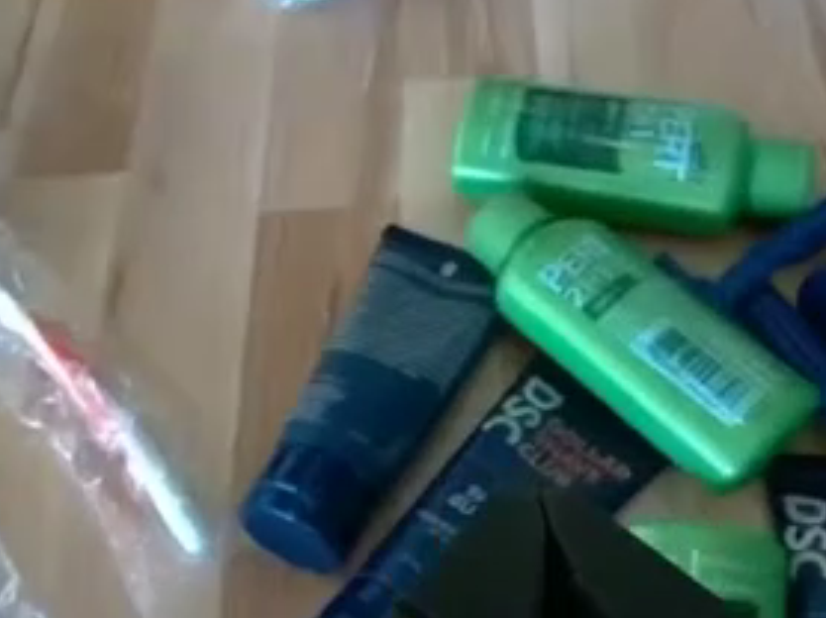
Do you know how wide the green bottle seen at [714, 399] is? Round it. 3 cm
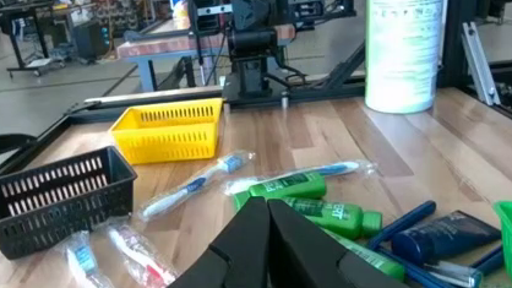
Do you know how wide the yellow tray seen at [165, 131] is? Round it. 15 cm
